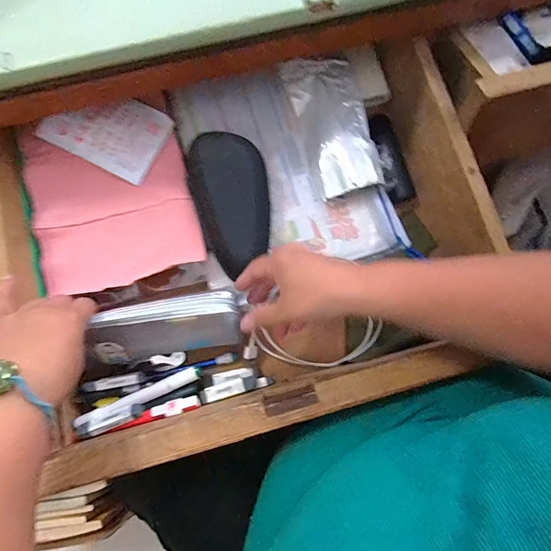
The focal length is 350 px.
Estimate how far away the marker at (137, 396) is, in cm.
38.5
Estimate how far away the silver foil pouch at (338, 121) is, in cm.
44.6
